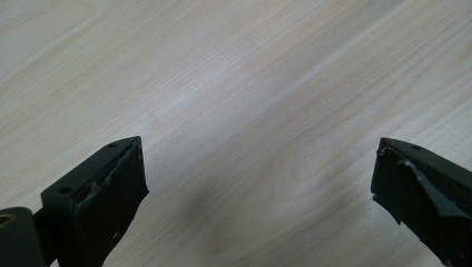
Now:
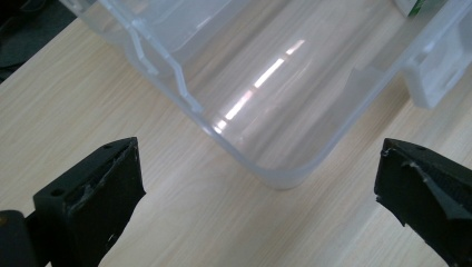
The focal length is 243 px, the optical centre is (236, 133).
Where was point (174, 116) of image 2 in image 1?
out of view
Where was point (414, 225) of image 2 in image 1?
on the gripper
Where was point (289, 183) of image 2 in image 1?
out of view
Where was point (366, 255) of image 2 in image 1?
[365, 64]
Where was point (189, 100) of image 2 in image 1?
out of view
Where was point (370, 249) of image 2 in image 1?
[372, 58]
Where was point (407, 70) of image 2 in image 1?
out of view
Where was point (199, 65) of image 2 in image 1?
out of view
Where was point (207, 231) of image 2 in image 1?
[135, 16]
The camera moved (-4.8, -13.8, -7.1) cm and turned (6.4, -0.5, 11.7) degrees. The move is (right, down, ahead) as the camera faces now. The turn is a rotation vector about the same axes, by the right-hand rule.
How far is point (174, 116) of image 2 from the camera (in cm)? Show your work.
Match in image 1: out of view, so can't triangulate
Depth by eye ~ 28.6 cm
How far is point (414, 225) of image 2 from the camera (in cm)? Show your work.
Match in image 1: it moves with the camera, so can't triangulate
Depth by eye ~ 7.3 cm
